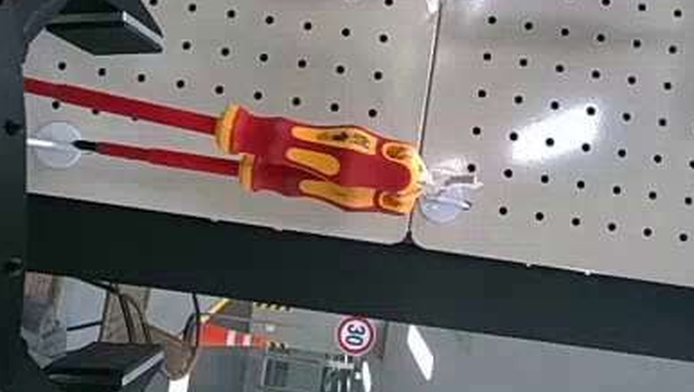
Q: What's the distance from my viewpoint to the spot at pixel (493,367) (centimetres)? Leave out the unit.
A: 295.9
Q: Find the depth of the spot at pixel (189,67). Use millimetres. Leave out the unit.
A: 293
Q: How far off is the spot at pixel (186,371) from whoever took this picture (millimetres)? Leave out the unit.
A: 1992
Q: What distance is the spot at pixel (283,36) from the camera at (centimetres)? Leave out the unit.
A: 29.6
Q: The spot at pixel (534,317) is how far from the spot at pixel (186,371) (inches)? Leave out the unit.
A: 82.6
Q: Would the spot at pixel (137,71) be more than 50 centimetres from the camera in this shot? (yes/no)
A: No
